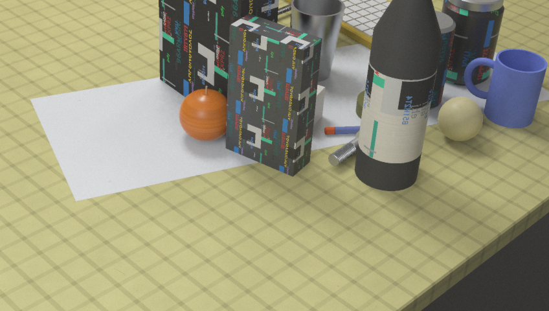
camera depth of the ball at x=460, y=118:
43.9 in
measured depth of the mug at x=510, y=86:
45.5 in
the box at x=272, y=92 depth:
40.2 in
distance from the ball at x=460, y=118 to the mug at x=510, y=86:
3.7 in
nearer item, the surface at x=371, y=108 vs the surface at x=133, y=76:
the surface at x=371, y=108
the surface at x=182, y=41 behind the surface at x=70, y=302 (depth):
11.4 in
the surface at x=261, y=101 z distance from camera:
40.8 in
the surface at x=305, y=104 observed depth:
40.2 in
